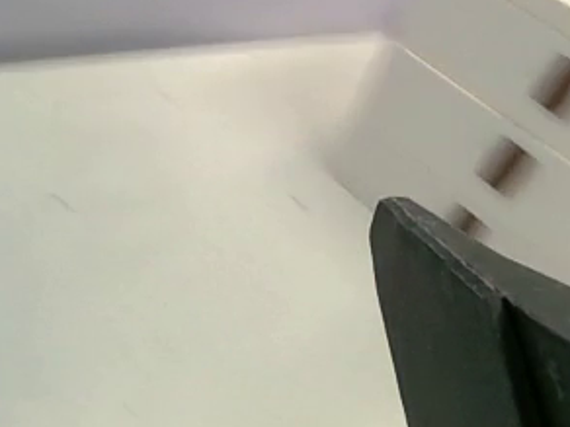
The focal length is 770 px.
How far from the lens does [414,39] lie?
58.6 centimetres

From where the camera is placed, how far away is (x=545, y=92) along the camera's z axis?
0.547m

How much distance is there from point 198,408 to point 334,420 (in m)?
0.094

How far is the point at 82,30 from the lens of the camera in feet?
2.395

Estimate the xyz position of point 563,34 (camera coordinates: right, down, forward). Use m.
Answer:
(0.183, -0.120, 0.523)

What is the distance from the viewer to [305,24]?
91.2 centimetres

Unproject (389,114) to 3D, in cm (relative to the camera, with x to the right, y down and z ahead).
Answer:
(8.3, -8.1, 62.9)

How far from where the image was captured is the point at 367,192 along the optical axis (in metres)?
0.682

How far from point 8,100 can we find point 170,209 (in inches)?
6.75

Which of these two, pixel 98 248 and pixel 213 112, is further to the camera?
pixel 213 112

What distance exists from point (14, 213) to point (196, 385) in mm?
182

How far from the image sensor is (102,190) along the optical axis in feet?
1.944

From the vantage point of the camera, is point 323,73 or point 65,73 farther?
point 323,73

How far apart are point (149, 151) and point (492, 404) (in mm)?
567

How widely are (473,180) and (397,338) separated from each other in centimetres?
49.3

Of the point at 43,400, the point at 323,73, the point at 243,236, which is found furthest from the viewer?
the point at 323,73

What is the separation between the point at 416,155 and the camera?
633mm

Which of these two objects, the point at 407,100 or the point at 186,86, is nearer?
the point at 407,100

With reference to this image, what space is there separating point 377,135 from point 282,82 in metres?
0.165

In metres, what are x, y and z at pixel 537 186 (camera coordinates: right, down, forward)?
(0.181, -0.022, 0.583)

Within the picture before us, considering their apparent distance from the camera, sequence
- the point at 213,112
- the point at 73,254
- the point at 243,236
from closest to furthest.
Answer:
1. the point at 73,254
2. the point at 243,236
3. the point at 213,112

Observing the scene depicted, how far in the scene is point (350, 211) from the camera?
0.680 m

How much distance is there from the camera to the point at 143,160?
63.2 centimetres
